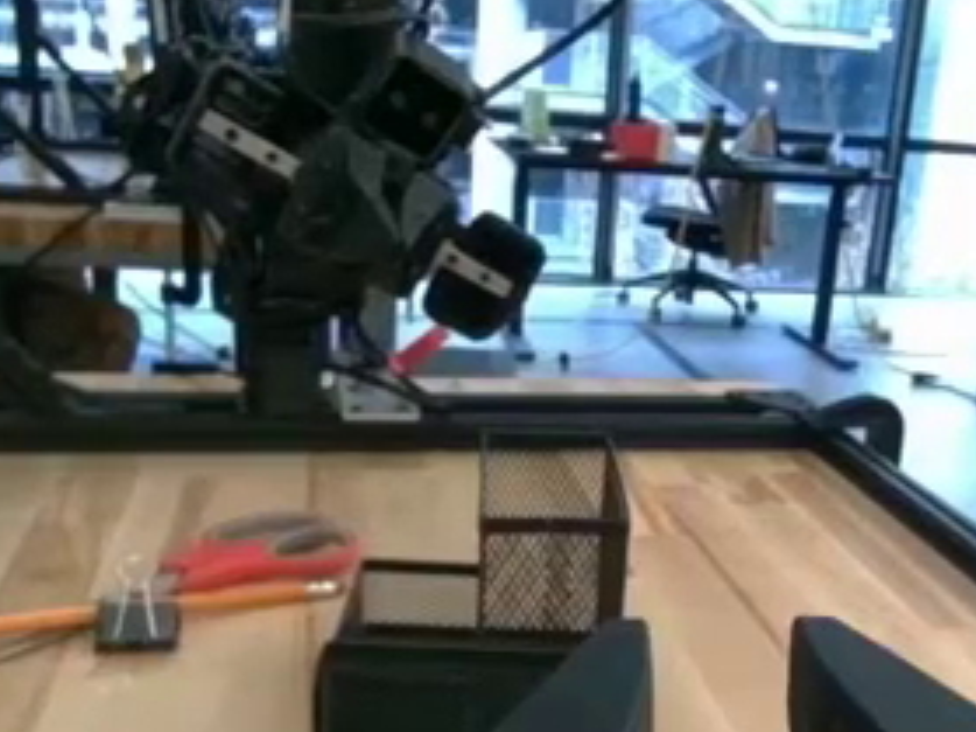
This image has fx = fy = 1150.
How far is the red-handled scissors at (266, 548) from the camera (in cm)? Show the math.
Actual size ≈ 9.5 cm
Edges: (164, 560), (355, 539)
Apparent size = √((355 - 164)² + (560 - 539)²) = 192 px
Distance = focal length × actual size / apparent size = 1150 × 9.5 / 192 = 56.9 cm
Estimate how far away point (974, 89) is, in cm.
450.3
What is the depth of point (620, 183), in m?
4.482
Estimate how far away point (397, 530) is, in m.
0.627
